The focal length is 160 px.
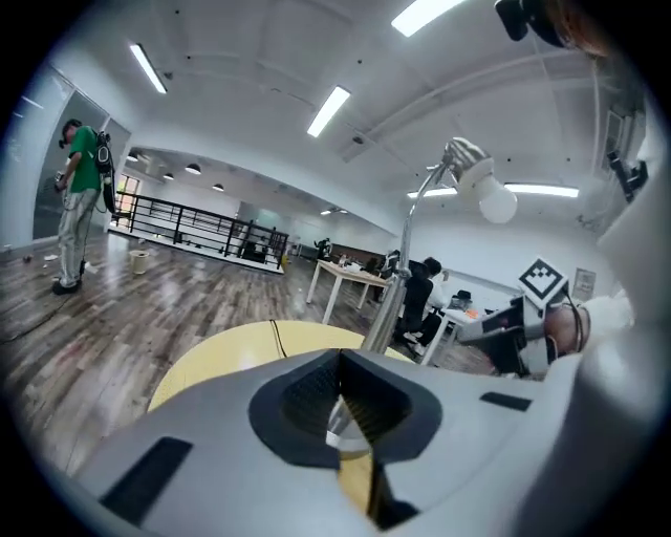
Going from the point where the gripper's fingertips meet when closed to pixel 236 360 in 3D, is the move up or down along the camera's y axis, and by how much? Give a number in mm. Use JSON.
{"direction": "down", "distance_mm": 124}

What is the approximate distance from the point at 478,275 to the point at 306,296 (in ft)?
12.99

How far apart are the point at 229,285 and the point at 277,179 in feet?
8.66

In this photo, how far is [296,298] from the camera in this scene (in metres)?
2.57

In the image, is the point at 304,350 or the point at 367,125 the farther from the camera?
the point at 367,125

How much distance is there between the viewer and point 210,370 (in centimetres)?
20.3

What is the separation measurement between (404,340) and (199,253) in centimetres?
431.1

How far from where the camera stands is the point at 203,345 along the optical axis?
24.8 centimetres

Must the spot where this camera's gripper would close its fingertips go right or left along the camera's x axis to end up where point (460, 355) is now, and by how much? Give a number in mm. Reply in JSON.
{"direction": "right", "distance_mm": 2083}

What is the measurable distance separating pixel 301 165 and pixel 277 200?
1.82 metres

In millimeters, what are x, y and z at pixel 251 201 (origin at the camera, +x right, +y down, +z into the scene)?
(-2817, -2211, 4510)

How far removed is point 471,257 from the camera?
128.80 inches

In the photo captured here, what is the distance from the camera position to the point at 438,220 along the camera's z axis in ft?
13.59

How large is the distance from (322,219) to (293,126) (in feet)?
10.24

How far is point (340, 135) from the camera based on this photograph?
114.57 inches

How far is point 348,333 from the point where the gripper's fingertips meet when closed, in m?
0.45

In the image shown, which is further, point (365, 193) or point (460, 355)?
point (365, 193)

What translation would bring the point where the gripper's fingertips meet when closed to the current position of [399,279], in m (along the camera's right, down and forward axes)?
(0.064, -0.043, 0.068)

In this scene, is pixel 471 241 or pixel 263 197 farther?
pixel 263 197

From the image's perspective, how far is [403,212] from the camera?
16.355ft

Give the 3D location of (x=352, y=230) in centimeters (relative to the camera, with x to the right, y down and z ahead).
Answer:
(55.3, -154.2, 597.0)

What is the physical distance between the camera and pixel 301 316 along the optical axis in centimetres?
205.2

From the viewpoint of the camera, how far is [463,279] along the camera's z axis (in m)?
3.39

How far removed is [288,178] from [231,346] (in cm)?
399.9

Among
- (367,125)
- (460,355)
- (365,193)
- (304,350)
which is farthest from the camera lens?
(365,193)

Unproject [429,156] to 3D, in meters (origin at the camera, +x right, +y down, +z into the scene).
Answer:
(1.883, -2.357, 2.606)

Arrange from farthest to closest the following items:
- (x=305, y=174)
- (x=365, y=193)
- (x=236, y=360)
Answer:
(x=365, y=193) → (x=305, y=174) → (x=236, y=360)
